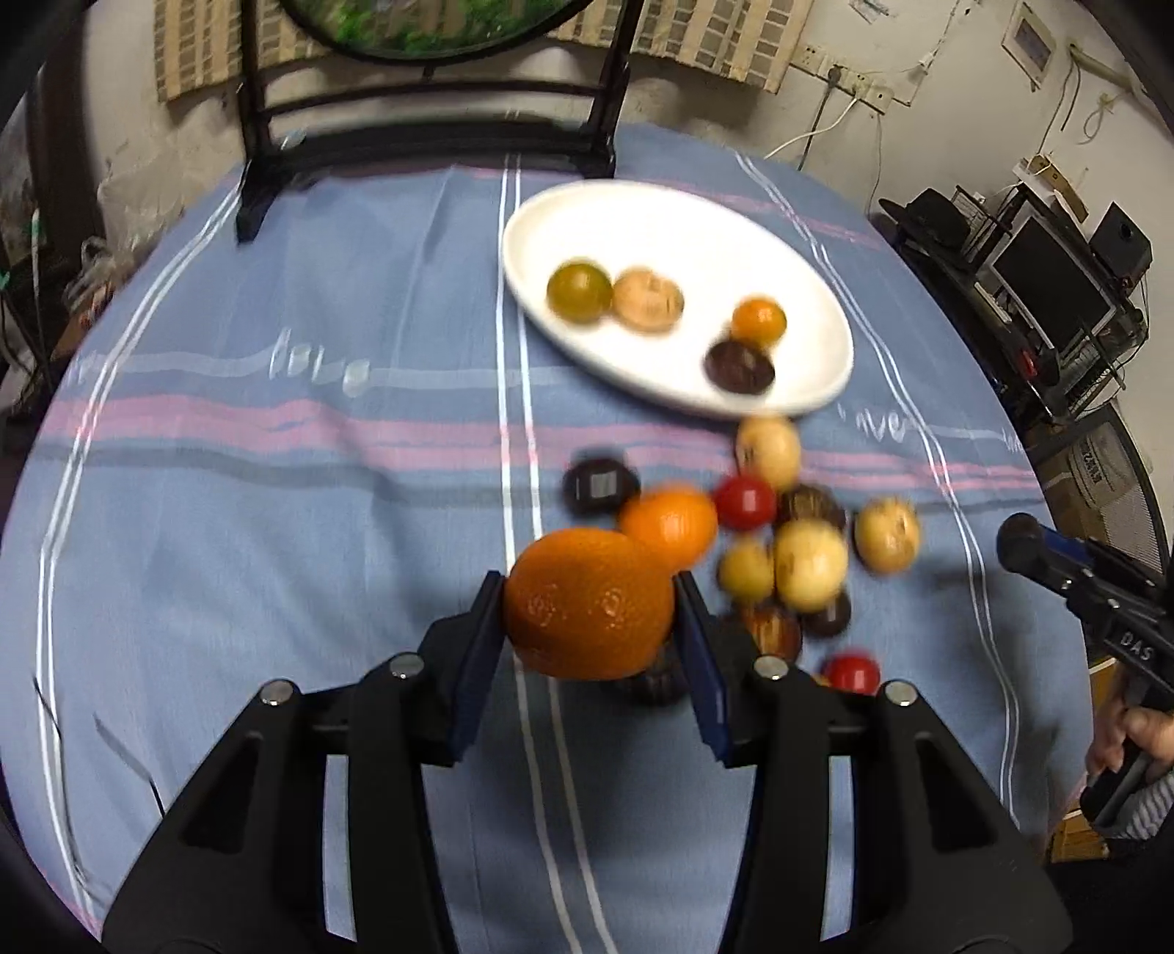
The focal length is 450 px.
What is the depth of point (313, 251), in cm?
27.0
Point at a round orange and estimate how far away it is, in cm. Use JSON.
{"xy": [588, 597], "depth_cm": 10.0}
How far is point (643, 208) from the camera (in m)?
0.340
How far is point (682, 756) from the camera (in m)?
0.157
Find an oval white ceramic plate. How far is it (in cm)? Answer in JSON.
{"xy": [723, 260], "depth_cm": 33.8}
